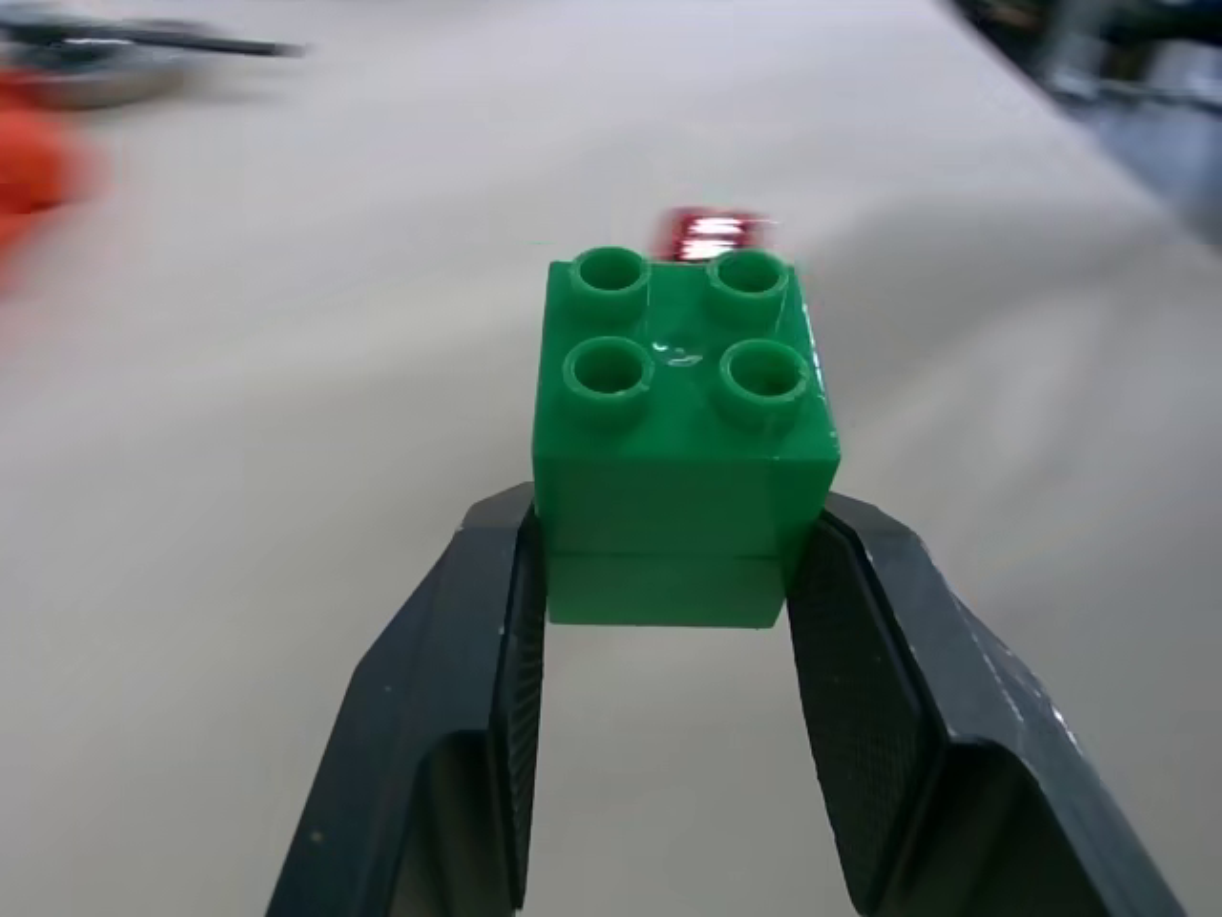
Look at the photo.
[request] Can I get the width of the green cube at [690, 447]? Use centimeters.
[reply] Approx. 3.2 cm.
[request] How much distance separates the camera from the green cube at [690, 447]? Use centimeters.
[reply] Approx. 8.0 cm.
